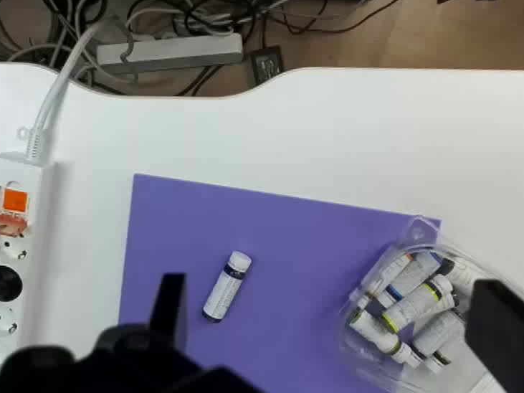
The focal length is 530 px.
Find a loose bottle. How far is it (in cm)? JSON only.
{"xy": [226, 290], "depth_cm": 55.2}
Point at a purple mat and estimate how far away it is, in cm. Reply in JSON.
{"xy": [302, 326], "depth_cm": 59.2}
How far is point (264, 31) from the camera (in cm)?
121.0
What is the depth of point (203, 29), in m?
1.15
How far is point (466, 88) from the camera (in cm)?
52.2
